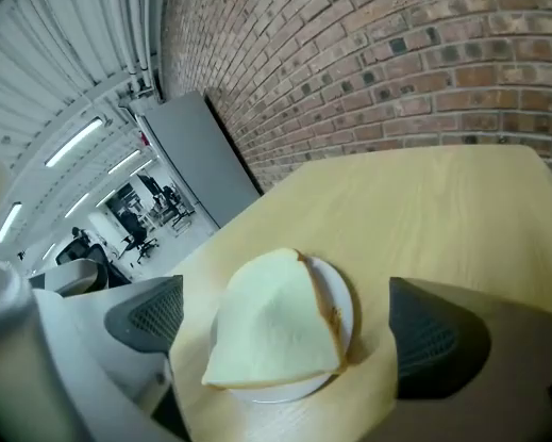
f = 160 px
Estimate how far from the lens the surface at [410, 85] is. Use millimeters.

Approximately 286 millimeters

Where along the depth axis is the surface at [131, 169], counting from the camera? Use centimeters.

Approximately 364.1 centimeters

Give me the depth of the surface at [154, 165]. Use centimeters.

Approximately 399.1 centimeters

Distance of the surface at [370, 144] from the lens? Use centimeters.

Approximately 52.8 centimeters

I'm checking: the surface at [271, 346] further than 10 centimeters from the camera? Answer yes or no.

Yes

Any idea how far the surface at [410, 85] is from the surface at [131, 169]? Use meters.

Approximately 5.814 meters

